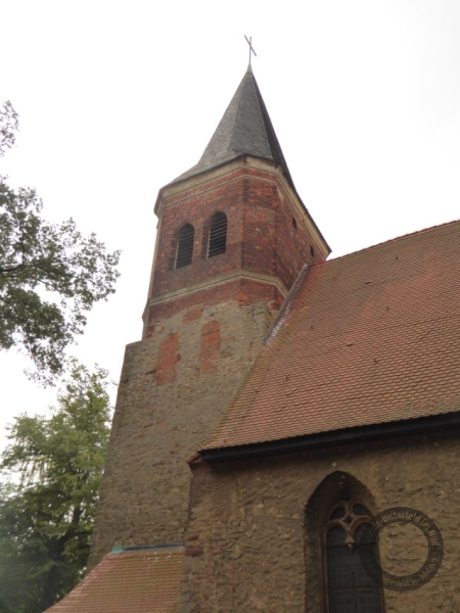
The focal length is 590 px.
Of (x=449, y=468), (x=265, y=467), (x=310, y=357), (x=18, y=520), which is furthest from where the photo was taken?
(x=18, y=520)

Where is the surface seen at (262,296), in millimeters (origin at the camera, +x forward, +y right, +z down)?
(12750, 697, -210)

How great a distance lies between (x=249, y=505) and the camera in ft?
25.9

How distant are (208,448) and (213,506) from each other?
790 millimetres

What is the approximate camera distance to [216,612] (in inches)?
289

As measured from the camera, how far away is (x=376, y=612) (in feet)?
22.4

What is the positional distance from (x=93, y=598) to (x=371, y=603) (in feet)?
15.0

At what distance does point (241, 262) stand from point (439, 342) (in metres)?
5.64

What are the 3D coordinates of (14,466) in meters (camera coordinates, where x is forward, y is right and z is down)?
(20.33, -7.43, 5.52)

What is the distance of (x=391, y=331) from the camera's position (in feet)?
31.2

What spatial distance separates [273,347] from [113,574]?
15.4ft

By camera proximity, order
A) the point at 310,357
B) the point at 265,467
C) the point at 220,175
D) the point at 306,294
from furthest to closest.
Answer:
1. the point at 220,175
2. the point at 306,294
3. the point at 310,357
4. the point at 265,467

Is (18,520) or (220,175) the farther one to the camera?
(18,520)

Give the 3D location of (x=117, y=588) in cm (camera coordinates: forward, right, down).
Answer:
(928, -178, 446)

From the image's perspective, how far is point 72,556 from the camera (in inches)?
729

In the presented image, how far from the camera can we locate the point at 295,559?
7.22 meters

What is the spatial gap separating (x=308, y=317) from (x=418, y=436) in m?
4.44

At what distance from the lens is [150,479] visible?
1116 cm

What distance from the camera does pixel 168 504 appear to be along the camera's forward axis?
35.0 feet

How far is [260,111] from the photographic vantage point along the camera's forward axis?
62.1 ft

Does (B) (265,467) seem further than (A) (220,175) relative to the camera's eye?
No

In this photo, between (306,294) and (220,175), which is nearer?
(306,294)

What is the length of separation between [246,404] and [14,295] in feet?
15.8
